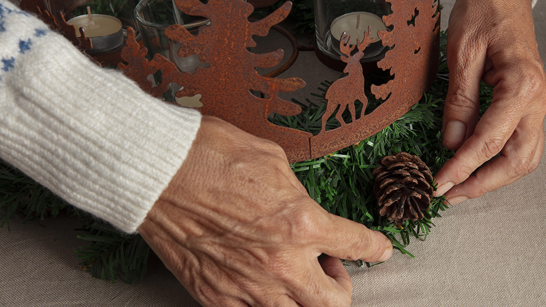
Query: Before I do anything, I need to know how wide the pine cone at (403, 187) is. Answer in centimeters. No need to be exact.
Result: About 3 cm across.
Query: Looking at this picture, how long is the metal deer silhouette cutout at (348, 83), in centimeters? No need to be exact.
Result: I make the metal deer silhouette cutout at (348, 83) about 6 cm.
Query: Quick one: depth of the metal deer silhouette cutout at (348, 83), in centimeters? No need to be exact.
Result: Roughly 44 cm from the viewpoint.
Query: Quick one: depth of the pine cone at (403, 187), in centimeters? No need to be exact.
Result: It's roughly 46 cm from the lens.
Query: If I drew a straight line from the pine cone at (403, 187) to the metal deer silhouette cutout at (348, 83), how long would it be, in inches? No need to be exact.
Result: roughly 3 in
